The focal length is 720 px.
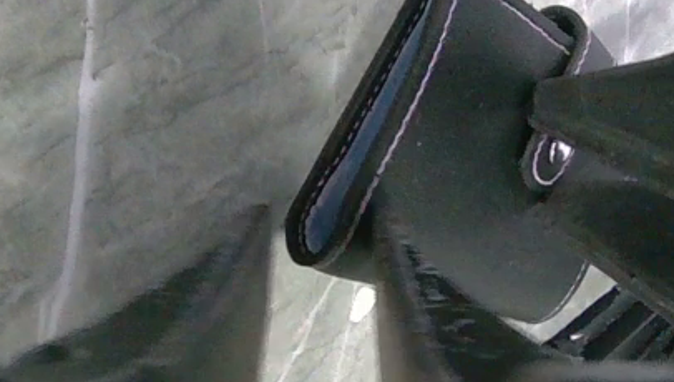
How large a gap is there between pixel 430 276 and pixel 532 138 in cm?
8.1

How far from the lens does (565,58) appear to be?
173 mm

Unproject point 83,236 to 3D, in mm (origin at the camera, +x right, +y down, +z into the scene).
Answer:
(-45, 8, 130)

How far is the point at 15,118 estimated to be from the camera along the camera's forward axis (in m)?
0.114

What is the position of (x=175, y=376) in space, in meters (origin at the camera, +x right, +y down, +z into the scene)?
(-0.015, 0.017, 0.069)

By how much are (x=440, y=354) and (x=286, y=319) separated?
100mm

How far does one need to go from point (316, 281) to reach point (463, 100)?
5.5 centimetres

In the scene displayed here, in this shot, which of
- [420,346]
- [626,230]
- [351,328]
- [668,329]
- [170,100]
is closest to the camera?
[420,346]

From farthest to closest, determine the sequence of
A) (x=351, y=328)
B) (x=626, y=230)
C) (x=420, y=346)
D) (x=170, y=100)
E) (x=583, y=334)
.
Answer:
(x=583, y=334) > (x=351, y=328) > (x=626, y=230) > (x=170, y=100) > (x=420, y=346)

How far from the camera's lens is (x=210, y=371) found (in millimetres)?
83

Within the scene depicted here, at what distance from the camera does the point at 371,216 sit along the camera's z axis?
0.153 meters

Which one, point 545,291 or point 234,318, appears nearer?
point 234,318

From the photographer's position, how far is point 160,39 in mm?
124

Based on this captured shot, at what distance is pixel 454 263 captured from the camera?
17.5 centimetres

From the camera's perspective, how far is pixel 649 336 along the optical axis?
11.96 inches

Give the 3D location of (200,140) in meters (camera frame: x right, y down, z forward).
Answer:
(-0.026, -0.010, 0.138)

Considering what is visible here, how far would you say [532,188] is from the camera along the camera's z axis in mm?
181

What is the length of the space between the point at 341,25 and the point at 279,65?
17 mm

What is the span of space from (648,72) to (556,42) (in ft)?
0.078

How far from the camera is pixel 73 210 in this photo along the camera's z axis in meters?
0.127

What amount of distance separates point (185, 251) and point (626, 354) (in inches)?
8.57

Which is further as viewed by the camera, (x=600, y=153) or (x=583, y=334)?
(x=583, y=334)
